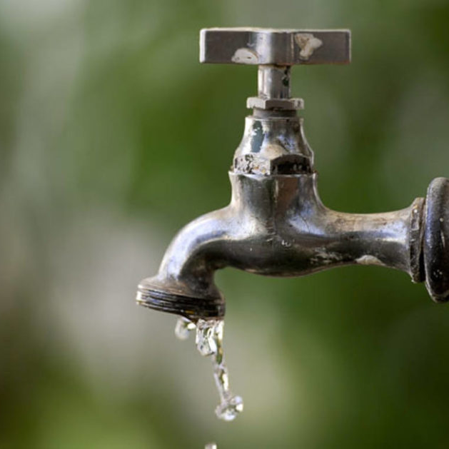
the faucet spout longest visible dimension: 9.5 centimetres
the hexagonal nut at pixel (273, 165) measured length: 2.6 centimetres
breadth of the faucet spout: 3.3 centimetres
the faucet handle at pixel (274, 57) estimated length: 4.8 centimetres
